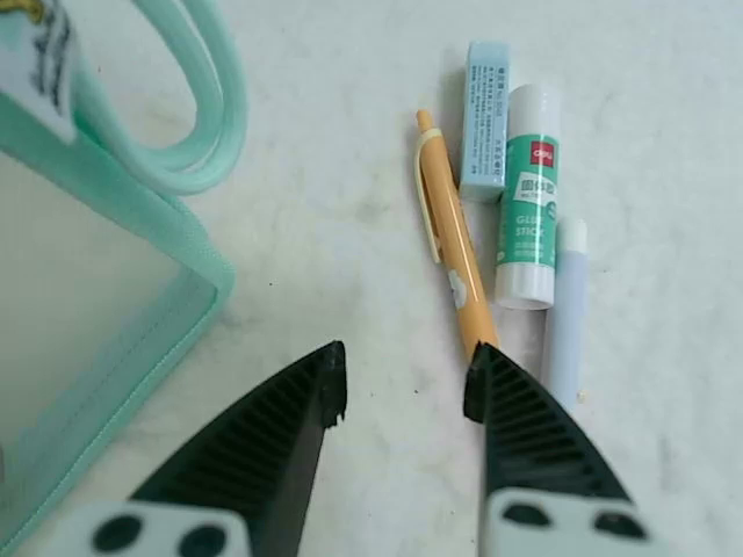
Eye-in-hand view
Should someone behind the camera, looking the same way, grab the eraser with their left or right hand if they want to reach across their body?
Left
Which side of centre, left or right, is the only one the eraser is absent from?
Left
